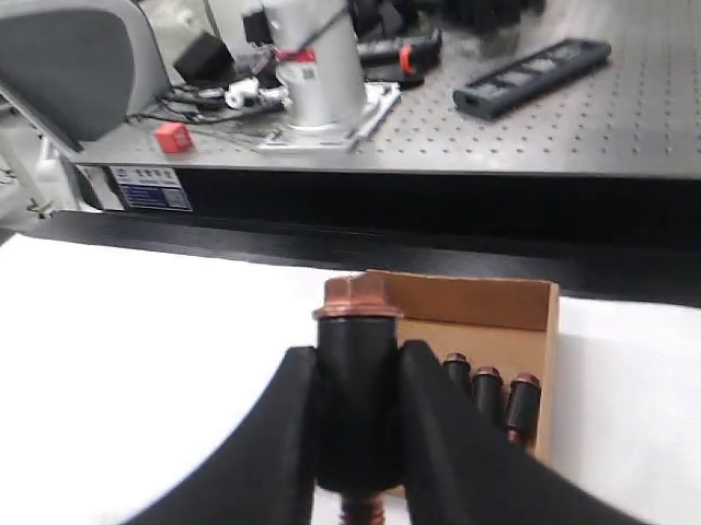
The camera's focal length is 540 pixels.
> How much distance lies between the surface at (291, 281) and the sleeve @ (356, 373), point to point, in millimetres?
about 434 millimetres
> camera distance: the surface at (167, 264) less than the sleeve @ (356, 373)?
no
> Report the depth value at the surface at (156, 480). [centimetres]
about 37.9 centimetres
